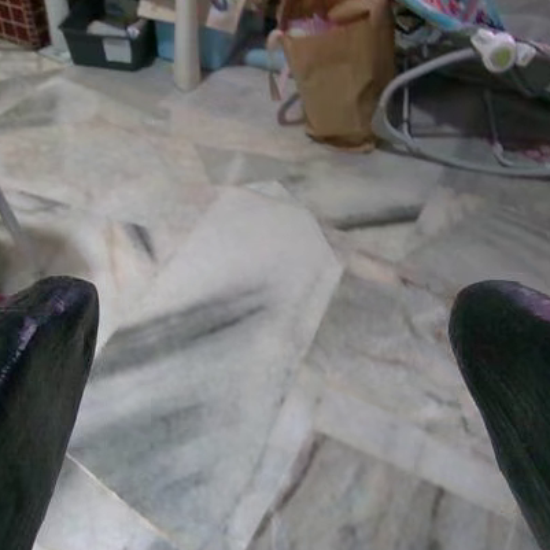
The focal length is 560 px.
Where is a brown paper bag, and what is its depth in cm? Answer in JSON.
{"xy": [342, 66], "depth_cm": 115.3}
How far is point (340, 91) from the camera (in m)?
1.192
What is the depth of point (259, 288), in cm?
101.7
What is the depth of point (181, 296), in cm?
99.7
